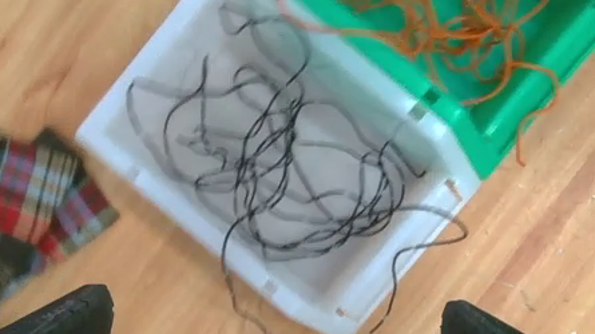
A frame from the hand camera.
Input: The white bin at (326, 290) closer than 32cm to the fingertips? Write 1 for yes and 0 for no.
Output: 1
